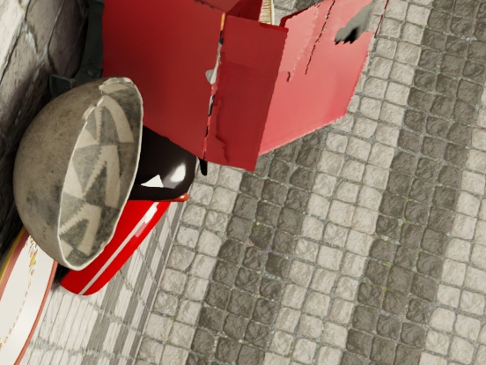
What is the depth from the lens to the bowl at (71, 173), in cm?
74.6
